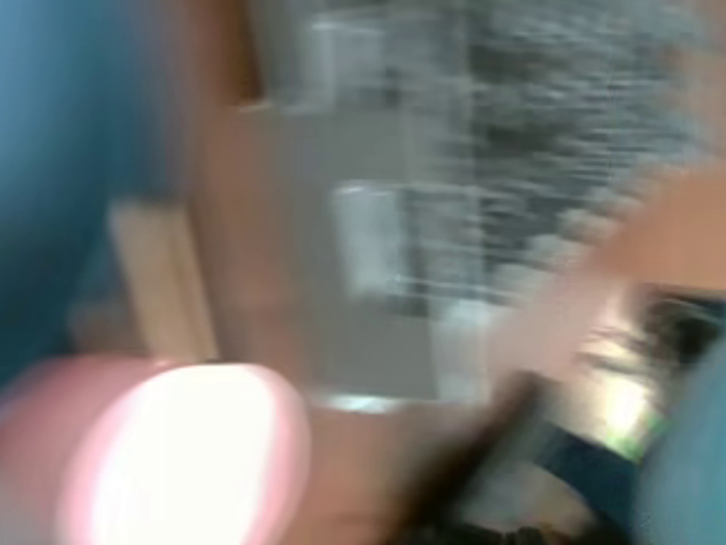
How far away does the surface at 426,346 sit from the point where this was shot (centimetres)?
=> Around 34.5 centimetres.
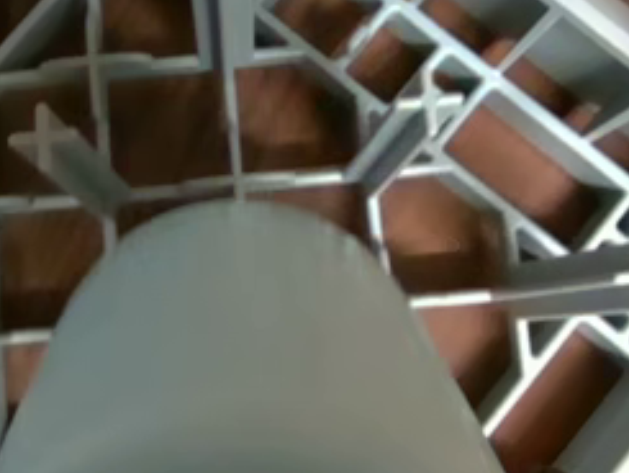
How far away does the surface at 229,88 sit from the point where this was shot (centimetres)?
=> Around 23.7 centimetres.
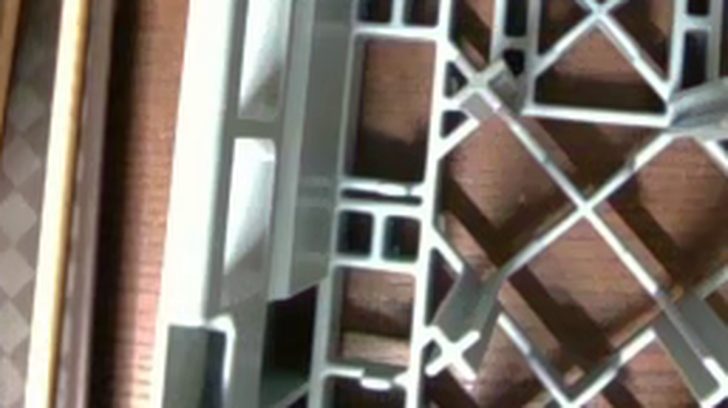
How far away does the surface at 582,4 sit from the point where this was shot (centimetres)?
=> Around 25.1 centimetres.
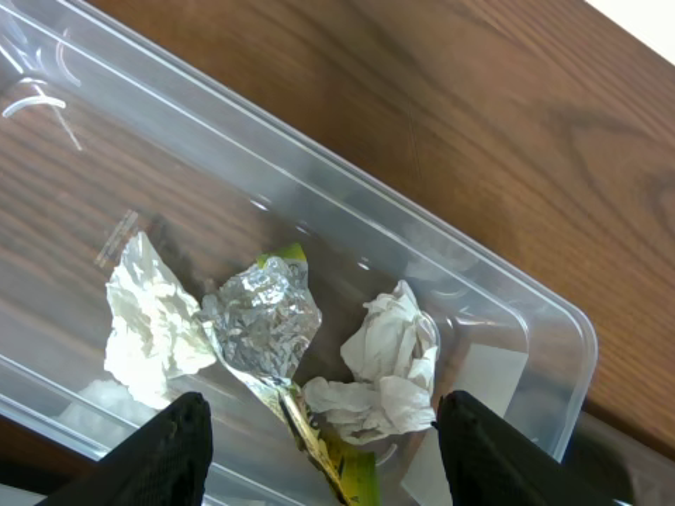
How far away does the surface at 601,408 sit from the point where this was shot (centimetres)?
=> Around 31.0 centimetres.
